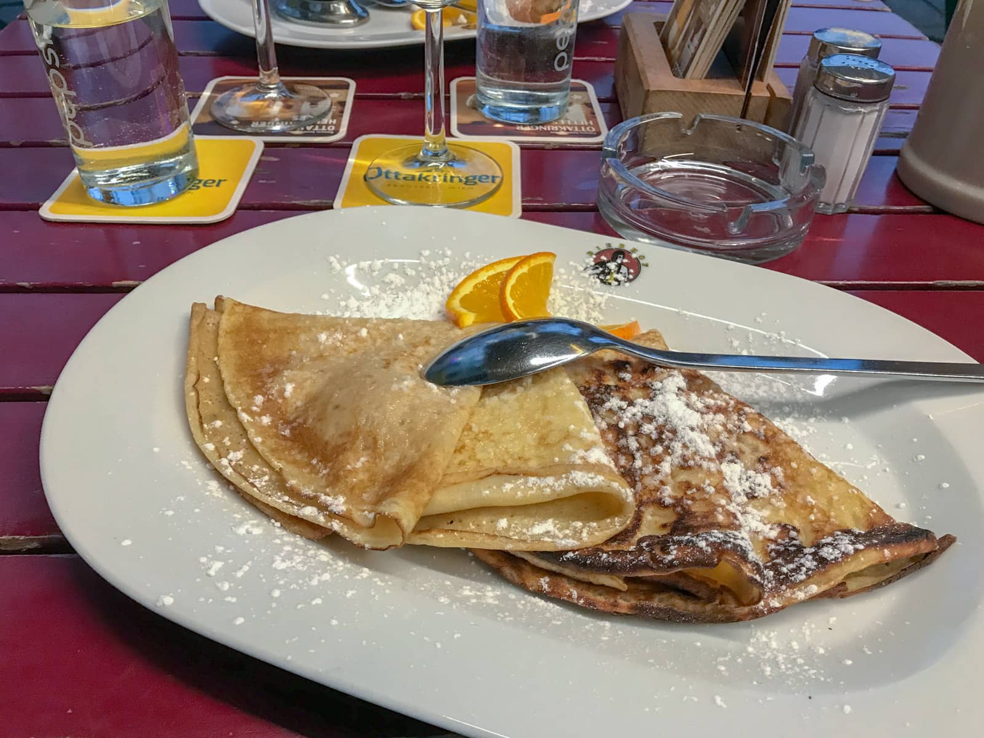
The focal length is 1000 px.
Q1. the depth at the wooden napkin holder? Answer in a sentence.
A1. I'd say 51.3 cm.

Q2. What's the end-to-end length of the glass ashtray? Answer in a sentence.
A2. It's 10.5 cm long.

Q3. whats closer to the camera the folded crepe at <714, 509> or the glass ashtray
Answer in a sentence.
A3. The folded crepe is in front.

